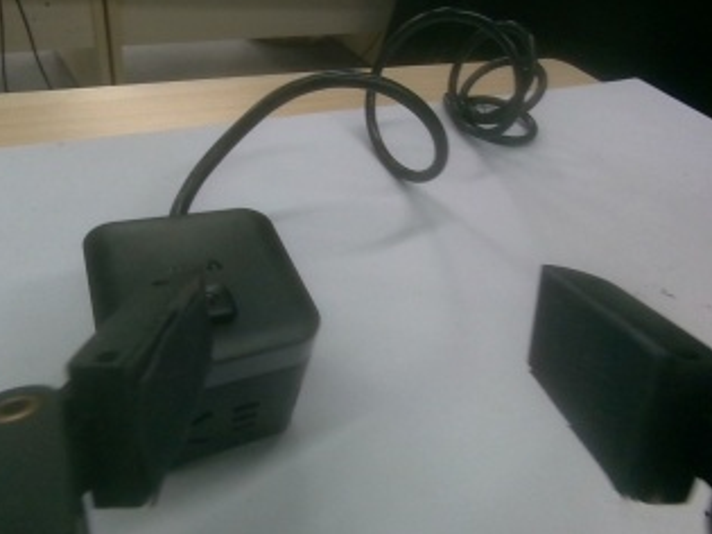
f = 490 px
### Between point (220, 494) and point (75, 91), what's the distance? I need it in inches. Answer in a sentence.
The Euclidean distance from point (220, 494) to point (75, 91) measures 12 inches.

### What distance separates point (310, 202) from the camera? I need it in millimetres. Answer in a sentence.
Measured from the camera, point (310, 202) is 273 millimetres away.

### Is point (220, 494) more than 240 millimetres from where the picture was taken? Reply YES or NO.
NO

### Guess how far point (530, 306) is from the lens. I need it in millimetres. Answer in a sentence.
Point (530, 306) has a depth from the camera of 257 millimetres.

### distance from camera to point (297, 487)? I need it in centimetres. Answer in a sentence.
The range from the camera to point (297, 487) is 16 centimetres.

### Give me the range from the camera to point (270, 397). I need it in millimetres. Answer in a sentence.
From where the picture was taken, point (270, 397) is about 150 millimetres away.

